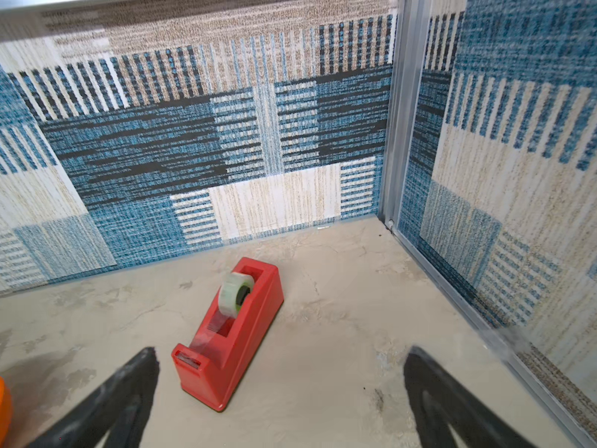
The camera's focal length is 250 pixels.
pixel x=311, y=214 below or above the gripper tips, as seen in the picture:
above
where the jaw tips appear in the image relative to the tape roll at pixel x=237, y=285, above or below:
below
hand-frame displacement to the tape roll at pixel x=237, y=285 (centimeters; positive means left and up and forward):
[5.5, -10.9, 17.4]
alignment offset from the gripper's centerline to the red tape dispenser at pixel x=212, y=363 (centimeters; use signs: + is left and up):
[7.0, -14.0]
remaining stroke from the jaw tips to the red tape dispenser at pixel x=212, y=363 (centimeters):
10.1
